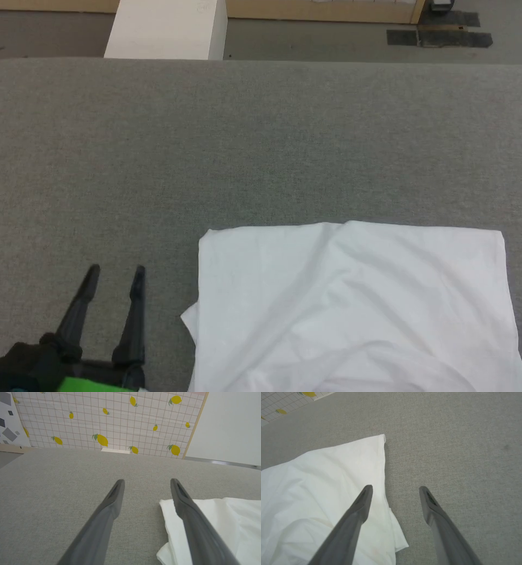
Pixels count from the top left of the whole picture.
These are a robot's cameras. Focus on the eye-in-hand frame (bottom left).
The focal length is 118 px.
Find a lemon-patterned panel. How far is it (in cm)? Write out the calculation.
Location: (110, 421)
Edges: (22, 425), (194, 425)
Span in pixels = 194 − 22 = 172 px
Physical span ≈ 128.7 cm
Depth = focal length × physical span ÷ span in pixels = 118 × 128.7 ÷ 172 = 88.3 cm
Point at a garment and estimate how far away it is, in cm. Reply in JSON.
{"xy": [243, 526], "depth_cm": 24.2}
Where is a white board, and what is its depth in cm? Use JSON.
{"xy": [245, 425], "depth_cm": 106.3}
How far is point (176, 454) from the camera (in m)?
1.024
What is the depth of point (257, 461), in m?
1.314
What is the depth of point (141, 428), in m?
0.884
